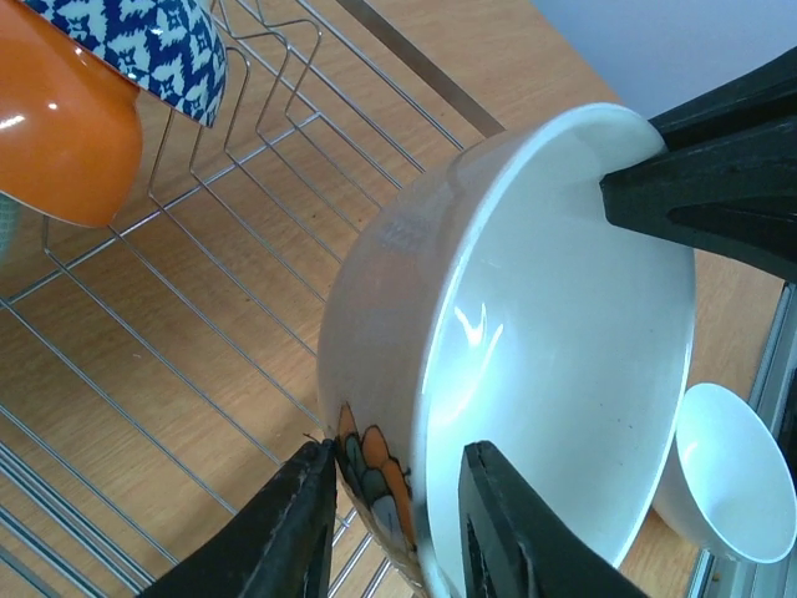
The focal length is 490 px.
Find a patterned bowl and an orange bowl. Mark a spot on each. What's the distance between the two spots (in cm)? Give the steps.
Patterned bowl: pixel (165, 44), depth ≈ 20.2 cm
Orange bowl: pixel (70, 125), depth ≈ 18.6 cm
Difference in the image plane ≈ 4.9 cm
Depth difference = 20.2 − 18.6 = 1.6 cm
Total distance = √(difference in the image plane² + depth difference²) = √(4.9² + 1.6²) = 5.2 cm
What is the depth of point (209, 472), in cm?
25.5
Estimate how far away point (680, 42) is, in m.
0.628
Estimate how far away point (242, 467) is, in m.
0.263
